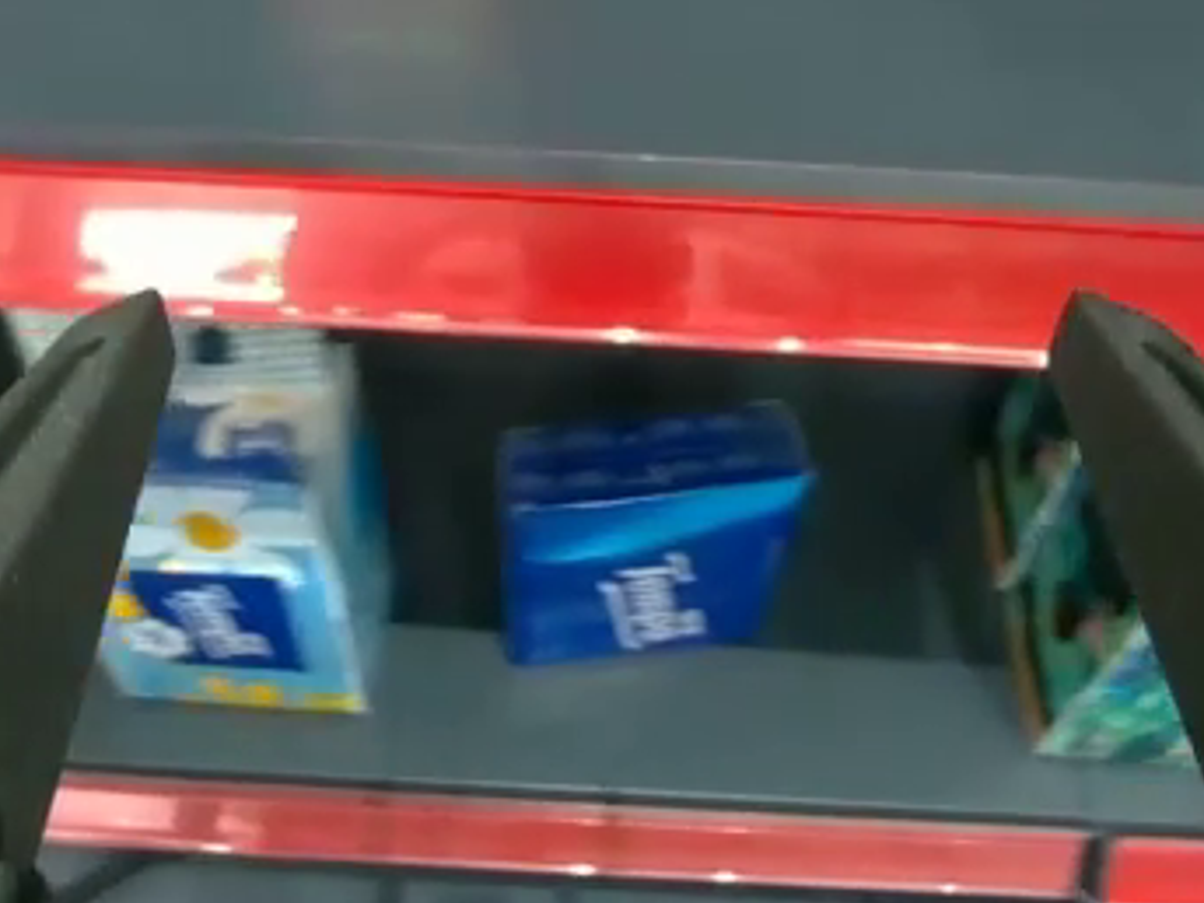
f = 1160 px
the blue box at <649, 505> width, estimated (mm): 142
